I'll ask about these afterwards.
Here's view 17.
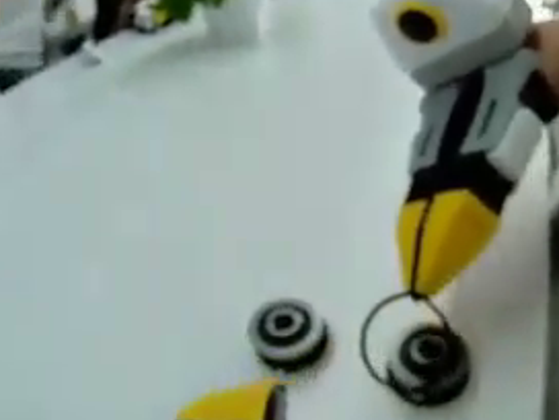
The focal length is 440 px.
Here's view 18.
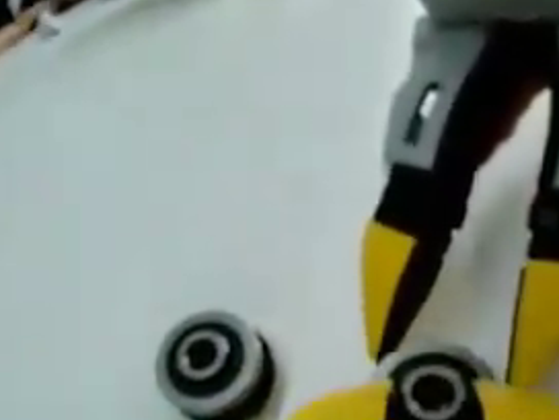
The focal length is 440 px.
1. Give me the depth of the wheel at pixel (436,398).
approx. 12.2 centimetres
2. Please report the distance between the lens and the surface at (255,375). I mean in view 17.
approx. 23.4 centimetres
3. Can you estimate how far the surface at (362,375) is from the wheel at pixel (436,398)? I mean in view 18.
approx. 3.3 centimetres
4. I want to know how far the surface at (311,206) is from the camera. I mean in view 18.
approx. 22.5 centimetres
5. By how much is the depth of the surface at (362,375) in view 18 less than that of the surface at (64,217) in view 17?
26.3 centimetres
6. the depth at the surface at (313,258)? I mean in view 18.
approx. 19.9 centimetres
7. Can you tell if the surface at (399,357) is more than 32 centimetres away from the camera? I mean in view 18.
nope
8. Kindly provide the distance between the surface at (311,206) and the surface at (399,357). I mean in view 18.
approx. 10.8 centimetres
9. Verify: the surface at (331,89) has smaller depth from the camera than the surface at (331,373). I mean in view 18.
nope
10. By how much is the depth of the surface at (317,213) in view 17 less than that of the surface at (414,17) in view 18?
6.9 centimetres
